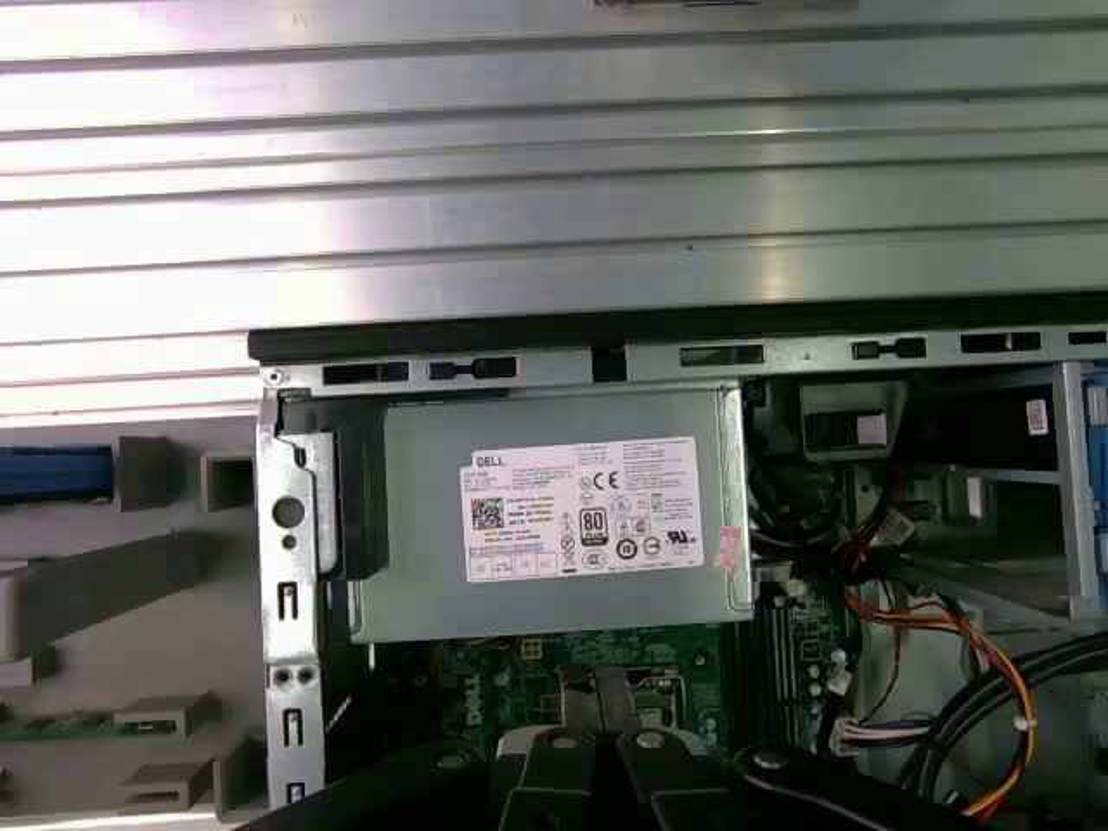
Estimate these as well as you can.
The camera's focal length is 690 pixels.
the power supply physical width (cm) ... 8
est. length of the power supply (cm) ... 12
